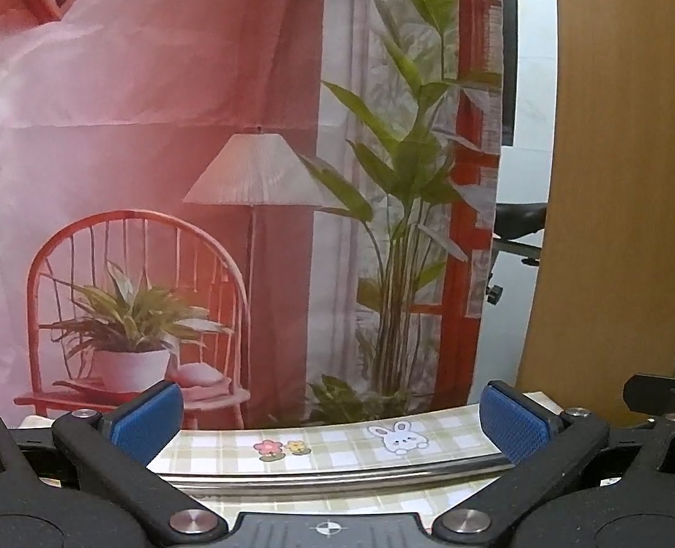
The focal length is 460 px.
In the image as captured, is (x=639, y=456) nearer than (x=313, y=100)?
Yes

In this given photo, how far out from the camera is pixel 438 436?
697mm

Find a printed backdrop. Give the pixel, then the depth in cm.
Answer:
(190, 135), 71.5 cm

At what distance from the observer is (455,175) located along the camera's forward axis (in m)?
0.883

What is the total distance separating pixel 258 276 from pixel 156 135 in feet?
1.002

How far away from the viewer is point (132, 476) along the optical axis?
68mm

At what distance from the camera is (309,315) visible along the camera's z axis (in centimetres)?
86.8

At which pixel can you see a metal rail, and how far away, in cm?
(338,479), 54.6 cm

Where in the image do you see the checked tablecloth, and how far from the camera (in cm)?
[338, 444], 66.9 cm

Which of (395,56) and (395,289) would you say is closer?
(395,56)

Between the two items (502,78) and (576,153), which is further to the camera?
(502,78)

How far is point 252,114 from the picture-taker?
0.737m

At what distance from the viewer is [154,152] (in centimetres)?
70.3

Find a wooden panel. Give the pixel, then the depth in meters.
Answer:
(623,135), 0.665 meters

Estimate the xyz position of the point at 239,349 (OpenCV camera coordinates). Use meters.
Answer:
(-0.182, 0.141, 0.843)

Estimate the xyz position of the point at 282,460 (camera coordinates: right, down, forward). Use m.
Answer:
(-0.078, 0.266, 0.618)

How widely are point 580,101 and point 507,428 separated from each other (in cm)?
78.6

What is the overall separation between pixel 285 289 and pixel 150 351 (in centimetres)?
27.6

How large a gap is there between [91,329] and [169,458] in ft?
0.989

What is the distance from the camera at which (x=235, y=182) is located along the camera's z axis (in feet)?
2.490

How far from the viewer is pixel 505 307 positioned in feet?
4.140
